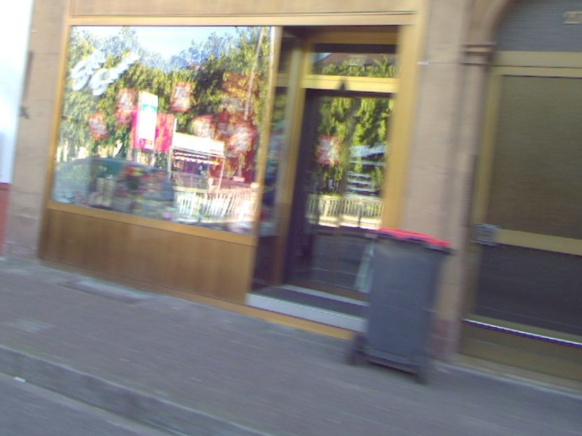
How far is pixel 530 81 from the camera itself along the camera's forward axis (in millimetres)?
6207

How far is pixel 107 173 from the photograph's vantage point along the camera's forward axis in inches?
339

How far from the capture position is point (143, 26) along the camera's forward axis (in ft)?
23.3

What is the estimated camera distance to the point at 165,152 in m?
7.10

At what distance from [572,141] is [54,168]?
5.22 m

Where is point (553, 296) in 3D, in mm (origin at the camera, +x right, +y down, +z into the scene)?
(2107, 610, 6169)

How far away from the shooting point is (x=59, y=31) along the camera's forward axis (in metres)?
7.60

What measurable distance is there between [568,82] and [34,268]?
569 centimetres

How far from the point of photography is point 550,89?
6.16 meters

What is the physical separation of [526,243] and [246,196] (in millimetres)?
2795

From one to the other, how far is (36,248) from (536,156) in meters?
5.30

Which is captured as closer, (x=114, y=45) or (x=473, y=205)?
(x=473, y=205)

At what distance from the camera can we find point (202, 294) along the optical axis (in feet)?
22.5

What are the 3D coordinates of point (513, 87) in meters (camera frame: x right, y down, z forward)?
(1.87, -1.09, 6.27)

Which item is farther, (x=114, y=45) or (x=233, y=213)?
(x=114, y=45)

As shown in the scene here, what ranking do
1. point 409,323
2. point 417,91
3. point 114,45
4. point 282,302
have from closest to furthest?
1. point 409,323
2. point 417,91
3. point 282,302
4. point 114,45

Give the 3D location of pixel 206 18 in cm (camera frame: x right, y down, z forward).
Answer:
(-86, -197, 686)

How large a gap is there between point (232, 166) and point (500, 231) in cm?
275

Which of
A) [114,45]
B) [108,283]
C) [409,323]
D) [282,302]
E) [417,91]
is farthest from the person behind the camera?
[114,45]

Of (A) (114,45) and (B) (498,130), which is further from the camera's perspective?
(A) (114,45)

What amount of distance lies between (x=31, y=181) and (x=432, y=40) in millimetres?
4689

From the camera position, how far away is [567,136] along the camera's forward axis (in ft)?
20.1

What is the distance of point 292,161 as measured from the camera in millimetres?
7144
